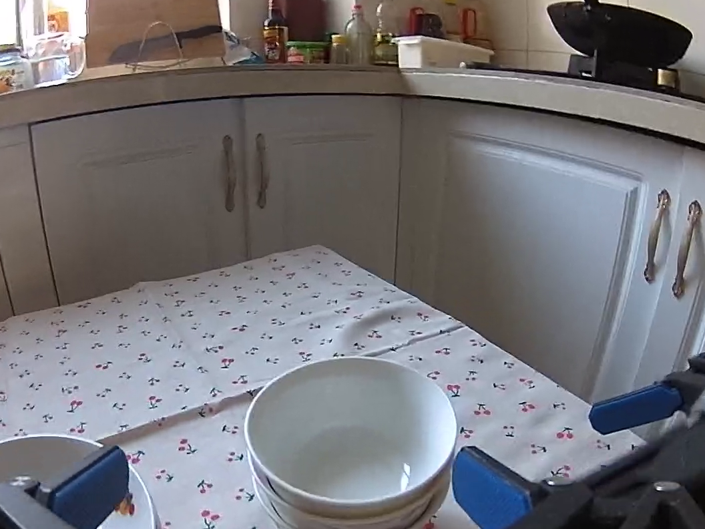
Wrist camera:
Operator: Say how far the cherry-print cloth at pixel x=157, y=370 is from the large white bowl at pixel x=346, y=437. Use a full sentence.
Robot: Measured in 3D, the distance from the cherry-print cloth at pixel x=157, y=370 to the large white bowl at pixel x=346, y=437 is 23.7 cm.
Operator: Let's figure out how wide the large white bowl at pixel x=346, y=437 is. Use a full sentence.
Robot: The width of the large white bowl at pixel x=346, y=437 is 11.3 cm.
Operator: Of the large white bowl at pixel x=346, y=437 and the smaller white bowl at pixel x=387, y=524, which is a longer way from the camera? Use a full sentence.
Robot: Out of the large white bowl at pixel x=346, y=437 and the smaller white bowl at pixel x=387, y=524, the one further from the camera is the large white bowl.
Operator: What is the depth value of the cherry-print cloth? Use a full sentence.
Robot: From the viewpoint of this photo, the cherry-print cloth is 47.2 cm away.
